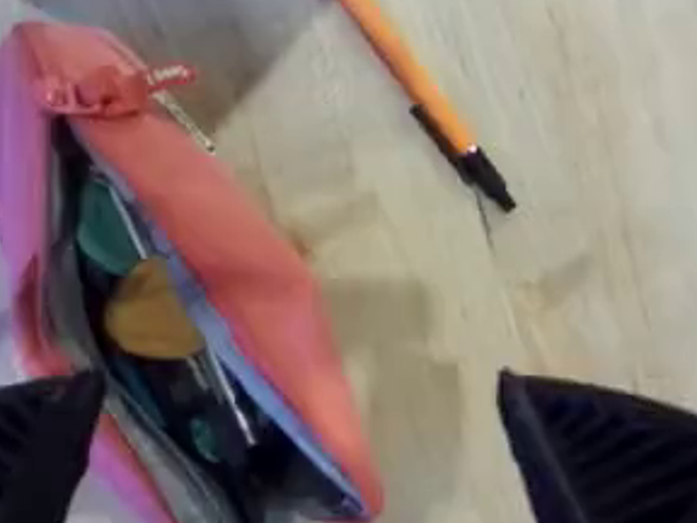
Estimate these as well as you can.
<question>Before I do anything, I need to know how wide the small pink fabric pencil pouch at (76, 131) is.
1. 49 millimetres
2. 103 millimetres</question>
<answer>2</answer>
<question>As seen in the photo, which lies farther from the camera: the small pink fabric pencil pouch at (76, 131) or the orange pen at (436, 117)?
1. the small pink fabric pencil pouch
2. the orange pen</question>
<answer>2</answer>
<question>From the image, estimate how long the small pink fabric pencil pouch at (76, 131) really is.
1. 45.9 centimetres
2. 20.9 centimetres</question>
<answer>2</answer>
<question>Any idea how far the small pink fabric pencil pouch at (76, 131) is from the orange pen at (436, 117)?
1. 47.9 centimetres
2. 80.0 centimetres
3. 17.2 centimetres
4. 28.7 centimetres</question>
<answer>3</answer>
